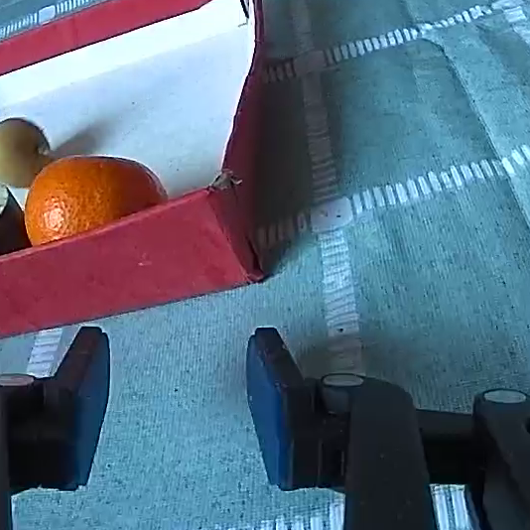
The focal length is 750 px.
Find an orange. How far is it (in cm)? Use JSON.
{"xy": [77, 194], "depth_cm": 21.0}
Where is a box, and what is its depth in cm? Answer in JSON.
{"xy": [155, 73], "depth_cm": 34.8}
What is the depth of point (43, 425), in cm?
9.6
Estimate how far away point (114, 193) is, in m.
0.210
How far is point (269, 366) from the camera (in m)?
0.113
